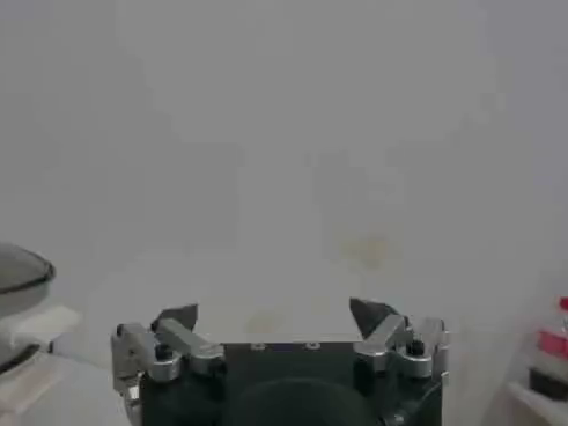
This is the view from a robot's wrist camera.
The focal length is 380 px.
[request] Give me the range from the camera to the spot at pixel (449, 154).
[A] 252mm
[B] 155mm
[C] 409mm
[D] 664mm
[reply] D
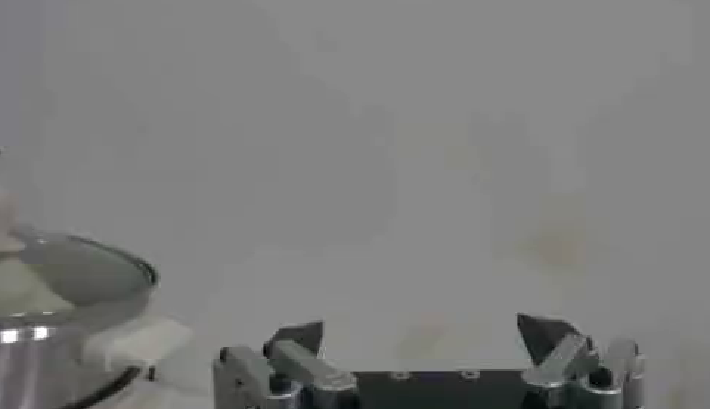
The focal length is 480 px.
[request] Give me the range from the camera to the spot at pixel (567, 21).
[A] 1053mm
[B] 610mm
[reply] B
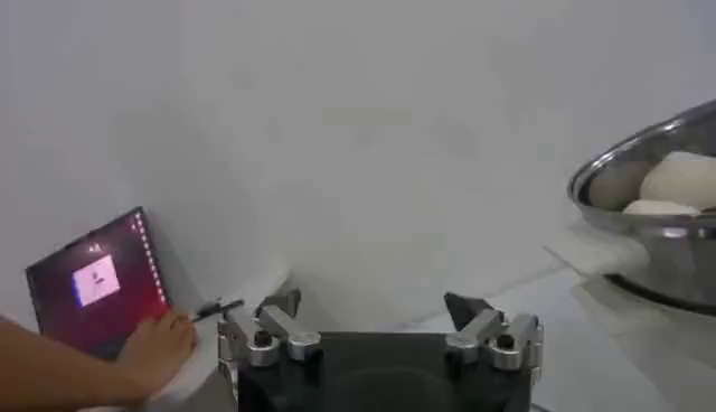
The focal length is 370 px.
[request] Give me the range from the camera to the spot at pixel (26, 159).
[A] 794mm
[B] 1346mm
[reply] A
